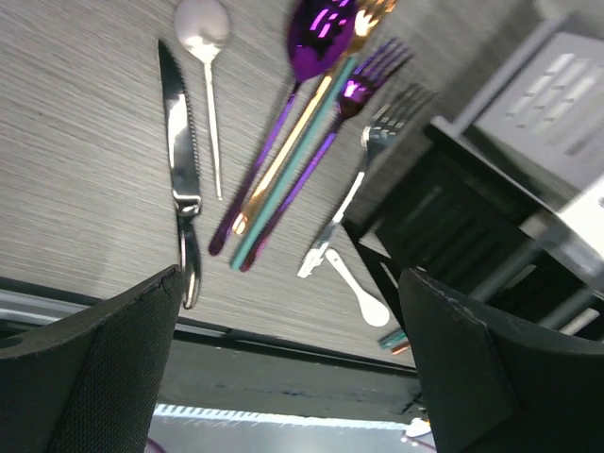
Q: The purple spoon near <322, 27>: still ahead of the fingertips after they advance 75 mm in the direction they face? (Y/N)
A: Y
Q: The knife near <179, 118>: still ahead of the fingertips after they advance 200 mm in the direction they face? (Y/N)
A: N
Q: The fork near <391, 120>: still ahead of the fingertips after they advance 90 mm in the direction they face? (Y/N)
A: Y
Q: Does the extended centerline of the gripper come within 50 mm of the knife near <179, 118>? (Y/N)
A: N
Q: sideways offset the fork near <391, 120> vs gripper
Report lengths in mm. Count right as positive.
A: 71
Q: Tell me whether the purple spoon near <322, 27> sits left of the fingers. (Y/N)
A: N
